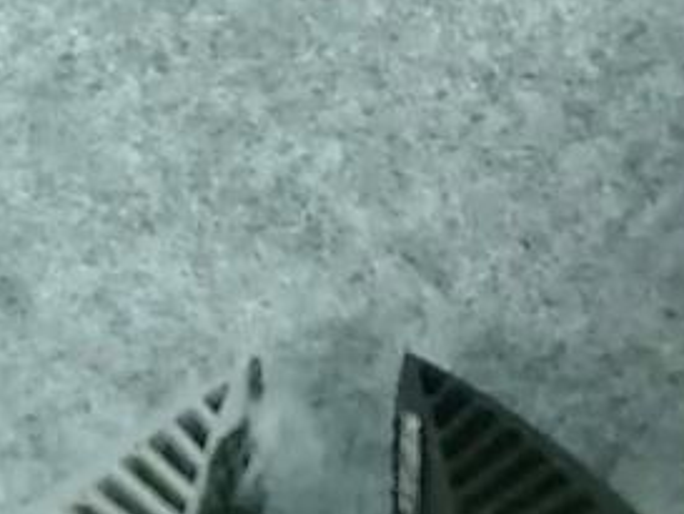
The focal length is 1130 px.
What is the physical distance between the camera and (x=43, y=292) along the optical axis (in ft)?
0.45

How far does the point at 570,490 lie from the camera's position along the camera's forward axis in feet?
0.36

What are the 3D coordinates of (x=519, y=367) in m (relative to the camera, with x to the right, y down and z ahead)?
(0.023, 0.014, 0.146)

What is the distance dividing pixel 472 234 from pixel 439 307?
10 millimetres

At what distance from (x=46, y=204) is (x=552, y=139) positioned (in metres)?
0.07

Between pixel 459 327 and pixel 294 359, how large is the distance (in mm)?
22

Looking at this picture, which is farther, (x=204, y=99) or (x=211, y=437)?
(x=204, y=99)

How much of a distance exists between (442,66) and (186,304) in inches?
1.78

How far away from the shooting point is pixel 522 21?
0.15 metres

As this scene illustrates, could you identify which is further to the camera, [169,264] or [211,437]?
[169,264]

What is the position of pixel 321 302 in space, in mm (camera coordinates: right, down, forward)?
(-3, 6, 143)

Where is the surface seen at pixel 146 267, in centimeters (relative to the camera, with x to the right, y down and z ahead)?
(-2.4, 0.1, 14.0)

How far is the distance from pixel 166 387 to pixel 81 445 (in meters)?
0.01

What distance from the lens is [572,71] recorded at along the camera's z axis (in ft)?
0.49

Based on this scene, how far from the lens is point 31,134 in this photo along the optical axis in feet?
0.46

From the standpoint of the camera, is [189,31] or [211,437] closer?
[211,437]

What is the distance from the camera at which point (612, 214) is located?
0.489 feet

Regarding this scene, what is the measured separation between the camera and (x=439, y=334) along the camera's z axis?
0.14 m

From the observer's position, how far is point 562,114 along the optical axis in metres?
0.15

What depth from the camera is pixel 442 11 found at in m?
0.15

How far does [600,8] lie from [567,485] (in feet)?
0.23
